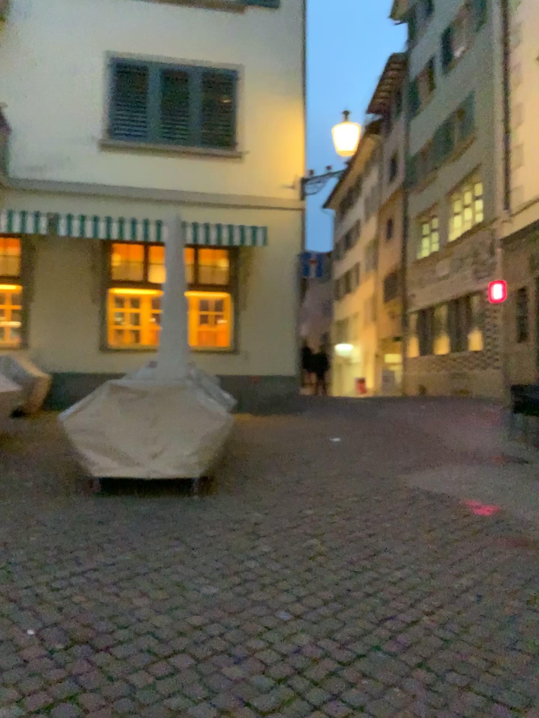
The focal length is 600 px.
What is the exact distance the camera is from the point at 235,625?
2.83 m

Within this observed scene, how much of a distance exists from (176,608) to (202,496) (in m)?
1.92

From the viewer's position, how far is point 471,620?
300 centimetres

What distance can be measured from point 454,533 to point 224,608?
2.11 m

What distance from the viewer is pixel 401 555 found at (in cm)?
384

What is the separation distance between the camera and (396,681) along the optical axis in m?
2.43

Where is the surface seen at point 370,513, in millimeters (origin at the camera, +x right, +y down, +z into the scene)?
(795, 1262, 4684)

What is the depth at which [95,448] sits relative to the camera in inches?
188

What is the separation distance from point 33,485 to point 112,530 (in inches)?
44.3

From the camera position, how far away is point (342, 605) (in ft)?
10.1

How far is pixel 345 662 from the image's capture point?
2.56 metres

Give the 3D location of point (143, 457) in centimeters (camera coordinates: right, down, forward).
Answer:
(-100, 85, 483)

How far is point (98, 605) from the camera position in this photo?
2924mm

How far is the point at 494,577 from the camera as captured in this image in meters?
3.57

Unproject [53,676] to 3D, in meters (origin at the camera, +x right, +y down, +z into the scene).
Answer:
(-0.84, 1.27, 2.35)
